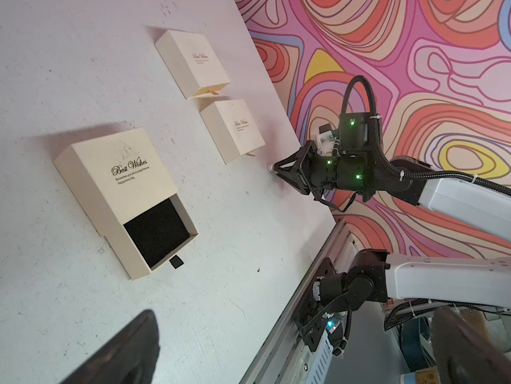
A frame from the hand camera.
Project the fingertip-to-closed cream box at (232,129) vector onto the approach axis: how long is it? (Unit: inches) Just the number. 14
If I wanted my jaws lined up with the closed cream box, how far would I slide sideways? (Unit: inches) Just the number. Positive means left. 4
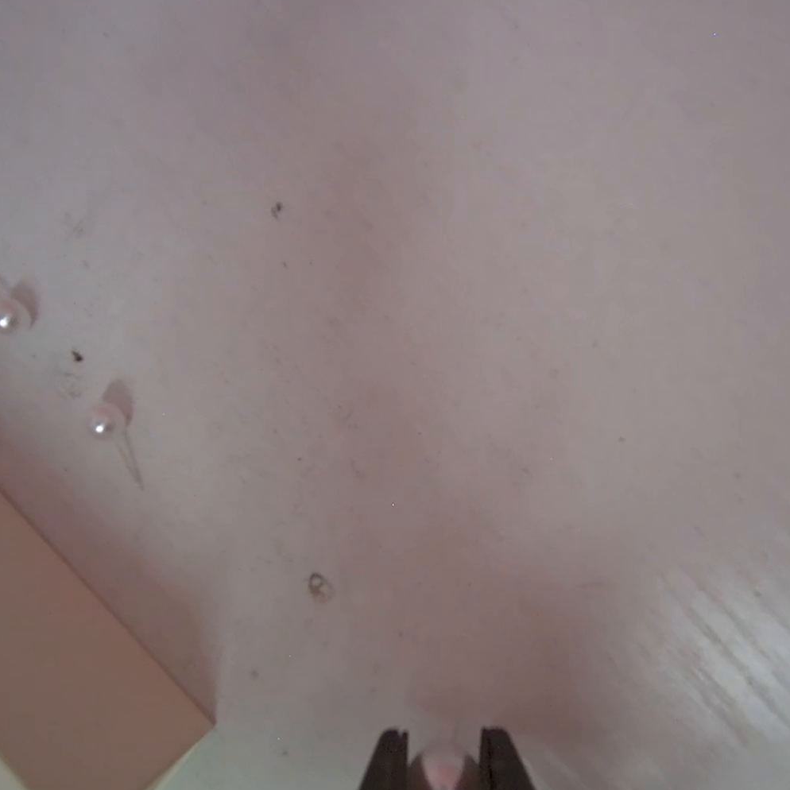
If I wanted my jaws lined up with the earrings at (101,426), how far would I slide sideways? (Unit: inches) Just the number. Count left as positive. 3
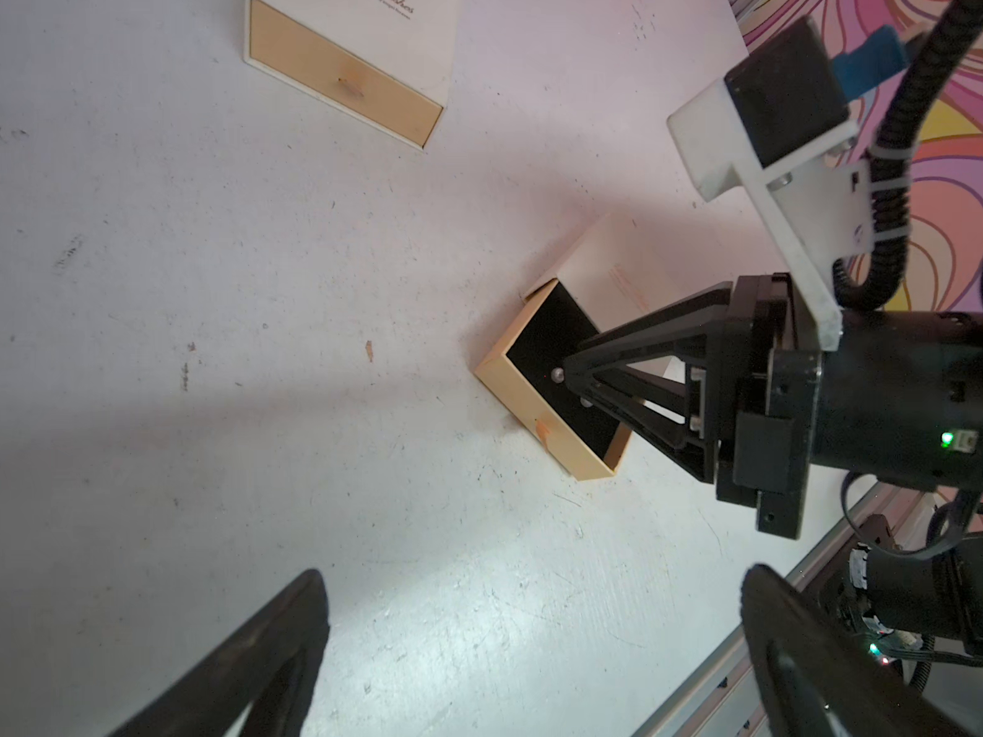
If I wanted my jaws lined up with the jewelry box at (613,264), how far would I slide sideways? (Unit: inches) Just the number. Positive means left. -2
